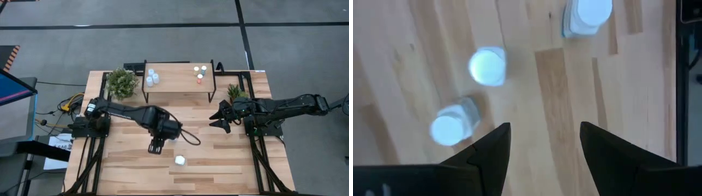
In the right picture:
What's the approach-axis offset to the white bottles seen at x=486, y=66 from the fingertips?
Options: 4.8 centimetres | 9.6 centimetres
9.6 centimetres
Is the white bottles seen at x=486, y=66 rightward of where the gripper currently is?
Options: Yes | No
No
